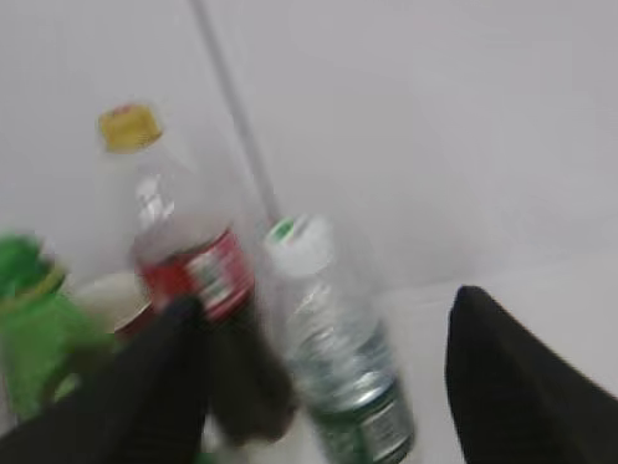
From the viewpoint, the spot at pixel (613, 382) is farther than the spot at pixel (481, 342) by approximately 25.0 cm.
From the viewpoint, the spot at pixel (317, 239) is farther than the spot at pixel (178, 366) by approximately 19.3 cm.
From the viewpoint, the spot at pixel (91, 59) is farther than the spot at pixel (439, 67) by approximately 6.2 cm.
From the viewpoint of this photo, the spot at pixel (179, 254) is 33.3 cm away.
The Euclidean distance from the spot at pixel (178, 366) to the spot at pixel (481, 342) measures 4.9 cm.
